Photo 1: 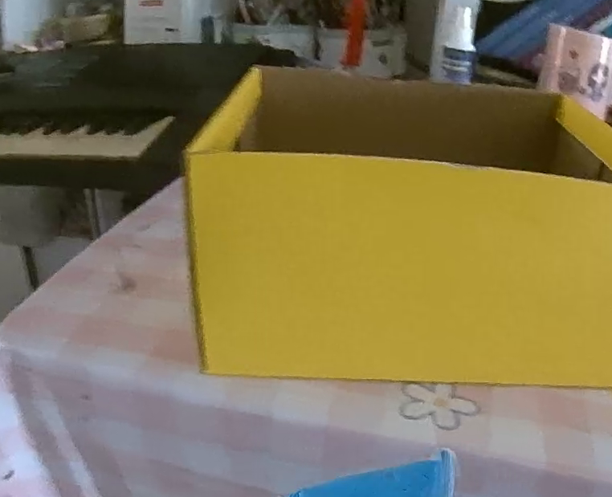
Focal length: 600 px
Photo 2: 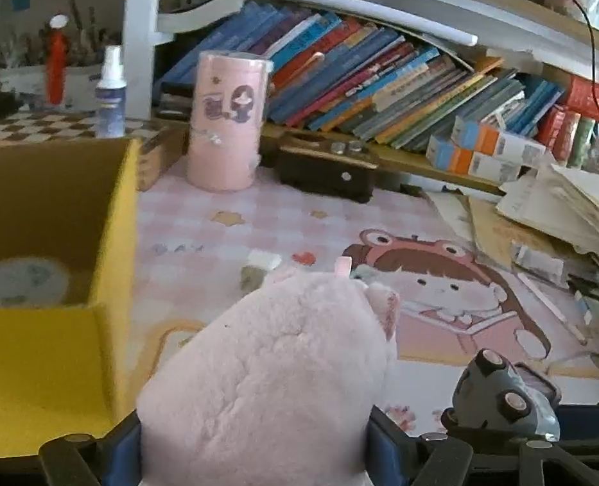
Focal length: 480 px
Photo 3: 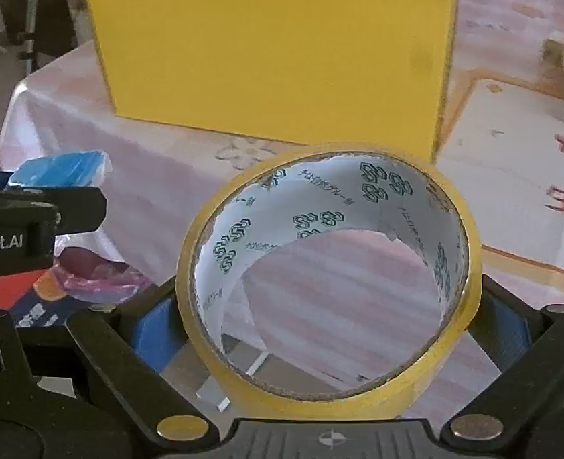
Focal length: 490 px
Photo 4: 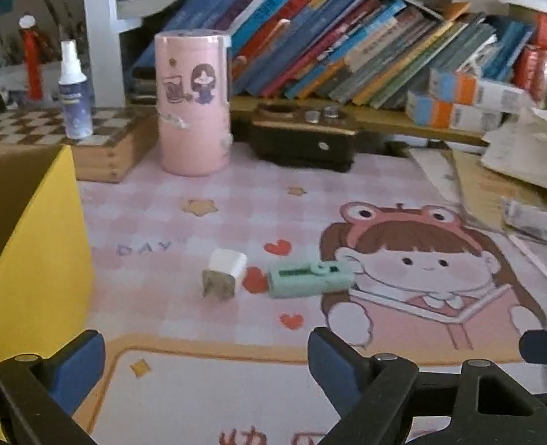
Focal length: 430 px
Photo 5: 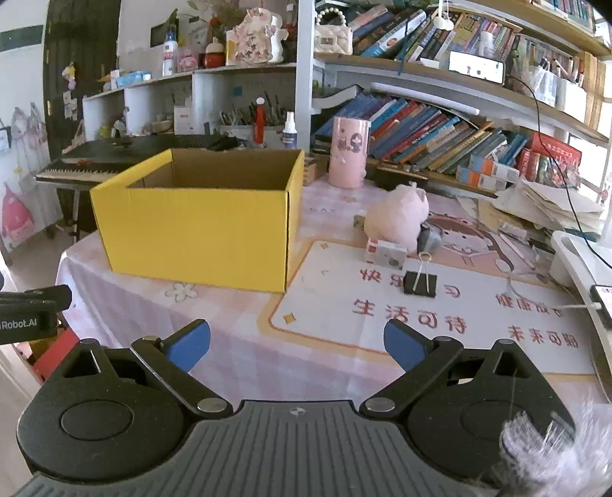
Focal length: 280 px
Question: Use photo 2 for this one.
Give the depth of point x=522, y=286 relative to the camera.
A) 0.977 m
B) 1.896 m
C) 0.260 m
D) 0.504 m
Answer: D

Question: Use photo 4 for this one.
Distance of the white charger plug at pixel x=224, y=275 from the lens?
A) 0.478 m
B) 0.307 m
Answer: B

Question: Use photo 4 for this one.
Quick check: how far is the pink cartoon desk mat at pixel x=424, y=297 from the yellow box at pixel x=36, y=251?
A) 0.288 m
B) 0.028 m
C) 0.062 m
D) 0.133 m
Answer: A

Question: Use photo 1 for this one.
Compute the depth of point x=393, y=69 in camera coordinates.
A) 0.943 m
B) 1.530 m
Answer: A

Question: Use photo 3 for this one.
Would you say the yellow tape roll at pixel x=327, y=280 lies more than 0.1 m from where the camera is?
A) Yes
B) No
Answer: A

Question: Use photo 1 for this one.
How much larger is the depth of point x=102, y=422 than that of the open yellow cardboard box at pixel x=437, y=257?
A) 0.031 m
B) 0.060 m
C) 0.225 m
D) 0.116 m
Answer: B

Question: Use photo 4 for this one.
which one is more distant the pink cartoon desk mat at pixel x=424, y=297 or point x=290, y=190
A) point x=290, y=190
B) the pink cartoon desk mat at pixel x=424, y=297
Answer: A

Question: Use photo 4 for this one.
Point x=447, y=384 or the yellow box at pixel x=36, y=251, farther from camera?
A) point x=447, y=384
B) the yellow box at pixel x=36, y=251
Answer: B

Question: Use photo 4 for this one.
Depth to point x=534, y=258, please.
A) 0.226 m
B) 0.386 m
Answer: B

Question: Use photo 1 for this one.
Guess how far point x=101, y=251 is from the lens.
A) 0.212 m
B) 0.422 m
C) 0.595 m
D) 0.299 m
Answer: B

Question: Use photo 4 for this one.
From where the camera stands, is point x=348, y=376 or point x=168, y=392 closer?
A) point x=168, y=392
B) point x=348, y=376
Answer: B

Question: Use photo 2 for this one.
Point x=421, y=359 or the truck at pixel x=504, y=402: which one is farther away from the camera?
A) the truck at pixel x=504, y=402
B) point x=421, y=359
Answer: B

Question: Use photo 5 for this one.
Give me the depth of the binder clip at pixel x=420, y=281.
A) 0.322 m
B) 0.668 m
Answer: A

